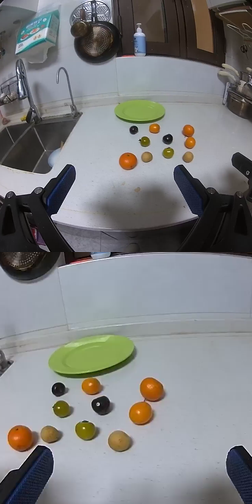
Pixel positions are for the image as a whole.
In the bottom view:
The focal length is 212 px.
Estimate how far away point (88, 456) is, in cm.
27.2
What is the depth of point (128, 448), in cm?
27.9
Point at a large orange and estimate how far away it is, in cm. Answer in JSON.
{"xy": [20, 438], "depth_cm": 26.8}
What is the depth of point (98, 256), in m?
0.52
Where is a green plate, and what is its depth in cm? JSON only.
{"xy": [91, 354], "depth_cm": 54.1}
